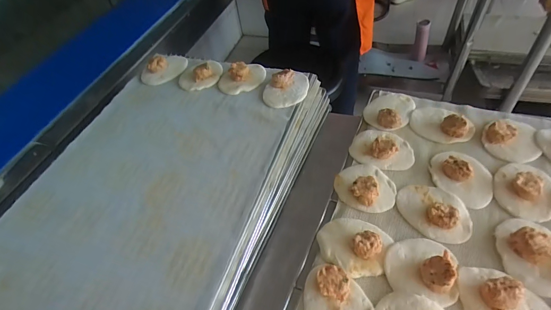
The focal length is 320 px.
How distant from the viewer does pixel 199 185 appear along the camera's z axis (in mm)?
518

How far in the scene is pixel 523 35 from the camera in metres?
1.74

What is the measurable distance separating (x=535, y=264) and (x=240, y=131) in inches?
18.62

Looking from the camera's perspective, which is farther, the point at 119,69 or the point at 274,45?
the point at 274,45

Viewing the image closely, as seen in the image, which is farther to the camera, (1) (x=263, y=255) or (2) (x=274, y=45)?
(2) (x=274, y=45)

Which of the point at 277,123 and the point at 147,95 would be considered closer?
the point at 277,123

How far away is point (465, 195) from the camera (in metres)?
0.50

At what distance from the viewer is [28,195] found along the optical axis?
555mm

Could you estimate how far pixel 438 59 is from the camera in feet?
6.01

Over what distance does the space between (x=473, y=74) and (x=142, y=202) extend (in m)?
1.61

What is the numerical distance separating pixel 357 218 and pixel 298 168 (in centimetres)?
15.1

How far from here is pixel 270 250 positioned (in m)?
0.52

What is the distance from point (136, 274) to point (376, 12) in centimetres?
240.7

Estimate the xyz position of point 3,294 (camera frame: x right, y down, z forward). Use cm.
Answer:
(-37.4, 19.2, 44.1)

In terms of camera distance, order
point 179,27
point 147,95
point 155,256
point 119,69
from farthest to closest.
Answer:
1. point 179,27
2. point 119,69
3. point 147,95
4. point 155,256

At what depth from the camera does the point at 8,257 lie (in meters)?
0.49

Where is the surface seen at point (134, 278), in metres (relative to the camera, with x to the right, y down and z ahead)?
(-0.193, 0.169, 0.438)

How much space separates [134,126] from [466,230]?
595 mm

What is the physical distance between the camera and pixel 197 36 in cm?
105.9

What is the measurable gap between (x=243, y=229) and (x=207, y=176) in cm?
11.6

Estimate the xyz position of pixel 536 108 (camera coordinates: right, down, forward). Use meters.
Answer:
(1.382, -0.248, 1.696)

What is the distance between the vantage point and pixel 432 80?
1710 millimetres

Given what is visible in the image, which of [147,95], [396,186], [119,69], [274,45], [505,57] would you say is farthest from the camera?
[505,57]
